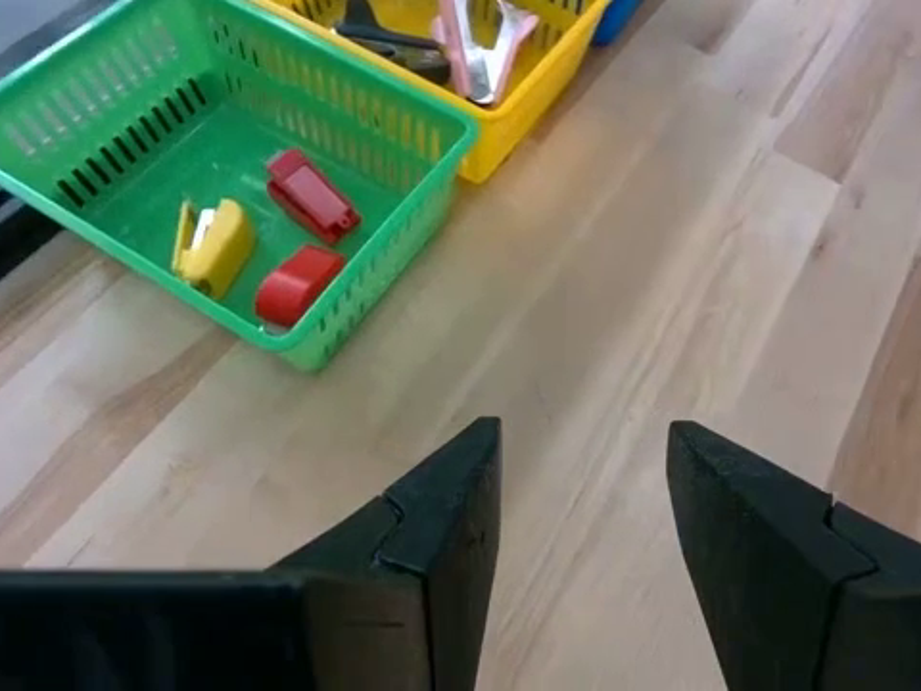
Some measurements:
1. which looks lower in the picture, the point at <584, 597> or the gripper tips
The point at <584, 597>
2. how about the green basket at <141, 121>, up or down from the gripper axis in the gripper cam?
Up
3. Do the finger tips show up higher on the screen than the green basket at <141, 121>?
No
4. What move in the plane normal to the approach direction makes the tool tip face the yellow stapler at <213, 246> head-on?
133mm to the left, 12mm up
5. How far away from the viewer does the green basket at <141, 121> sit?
262mm
